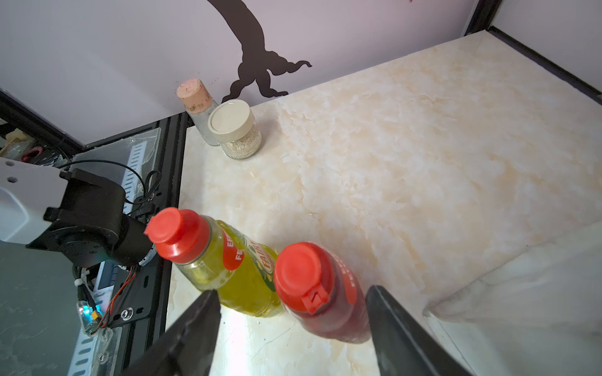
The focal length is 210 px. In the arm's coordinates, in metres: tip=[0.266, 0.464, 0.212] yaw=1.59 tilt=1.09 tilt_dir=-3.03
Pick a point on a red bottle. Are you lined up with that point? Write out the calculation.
Red bottle: pixel (325, 293)
Spot straight below the gripper: (294, 301)
Gap right in the image ~ 0.014 m
Gap up in the image ~ 0.002 m
Image right, in the arm's axes = (cos(yaw), sin(yaw)) = (cos(1.59), sin(1.59)) = (-0.019, 1.000)
Image up, in the arm's axes = (-sin(yaw), cos(yaw)) = (-1.000, -0.019)
Move = gap right * image right + gap up * image up = 0.014 * (-0.019, 1.000) + 0.002 * (-1.000, -0.019) = (-0.002, 0.014) m
New position = tip + move = (0.266, 0.464) + (-0.002, 0.014) = (0.264, 0.478) m
Distance to move = sqrt((-0.002)**2 + 0.014**2) = 0.014 m
Lined up (within 0.02 m)? 0.014 < 0.02, so yes
